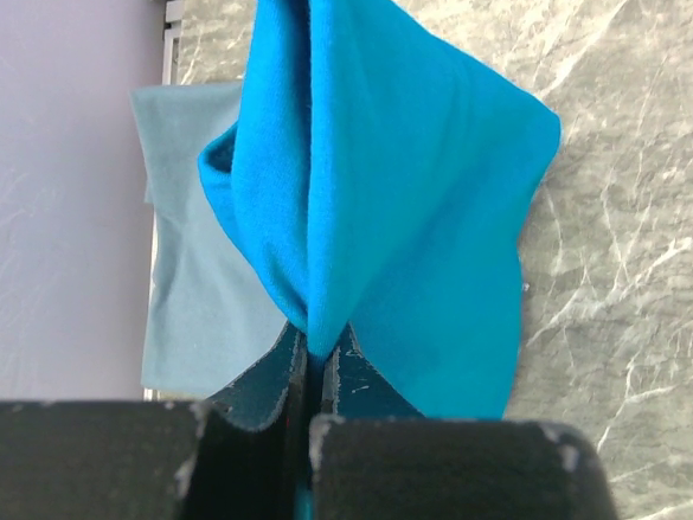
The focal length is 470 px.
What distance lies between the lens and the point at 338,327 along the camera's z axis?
0.394 feet

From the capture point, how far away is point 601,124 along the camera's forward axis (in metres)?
0.324

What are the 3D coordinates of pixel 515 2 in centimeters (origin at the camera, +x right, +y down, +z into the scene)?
(12.7, -19.3, 34.8)

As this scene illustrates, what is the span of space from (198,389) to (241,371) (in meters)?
0.047

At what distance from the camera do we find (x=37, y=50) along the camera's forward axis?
14.77 inches

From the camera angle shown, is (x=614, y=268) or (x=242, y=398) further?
(x=614, y=268)

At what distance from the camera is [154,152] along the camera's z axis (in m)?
0.398

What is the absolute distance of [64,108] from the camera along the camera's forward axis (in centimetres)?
39.8

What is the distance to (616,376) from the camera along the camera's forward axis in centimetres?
31.2

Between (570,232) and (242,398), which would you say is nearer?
(242,398)

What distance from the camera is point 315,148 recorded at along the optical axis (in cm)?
11.2

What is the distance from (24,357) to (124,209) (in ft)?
0.536

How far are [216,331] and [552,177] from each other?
0.292m

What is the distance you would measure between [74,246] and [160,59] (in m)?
0.225

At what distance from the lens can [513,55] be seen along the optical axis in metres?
0.347

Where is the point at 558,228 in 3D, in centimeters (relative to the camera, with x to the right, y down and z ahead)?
(15.1, -2.3, 33.0)

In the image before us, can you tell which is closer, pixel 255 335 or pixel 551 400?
pixel 551 400
